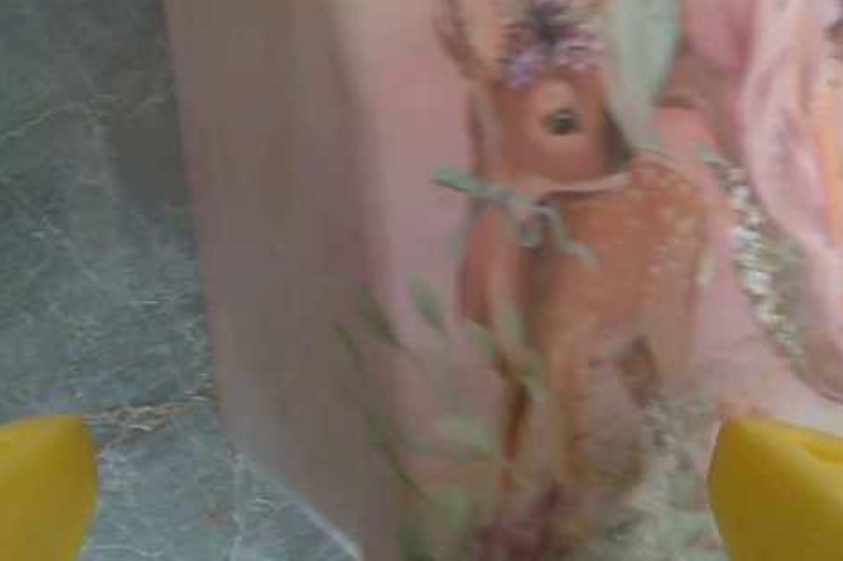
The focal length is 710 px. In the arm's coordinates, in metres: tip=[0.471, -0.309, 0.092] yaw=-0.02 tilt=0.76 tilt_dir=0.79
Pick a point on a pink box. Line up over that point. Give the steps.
Pink box: at (574, 55)
Where the gripper would land: (400, 450)
Gap right in the picture ≈ 0.017 m
Gap up in the picture ≈ 0.051 m
Picture right, in the arm's axes = (cos(yaw), sin(yaw)) = (cos(-0.02), sin(-0.02)) = (1.000, -0.020)
Picture up, in the arm's axes = (-sin(yaw), cos(yaw)) = (0.020, 1.000)
Move = gap right × picture right + gap up × picture up = 0.017 × (1.000, -0.020) + 0.051 × (0.020, 1.000) = (0.018, 0.051) m
Target = tip + move = (0.471, -0.309) + (0.018, 0.051) = (0.489, -0.258) m
Distance to move = √(0.018² + 0.051²) = 0.054 m
Lined up already (within 0.02 m)? 0.054 ≥ 0.02, so no
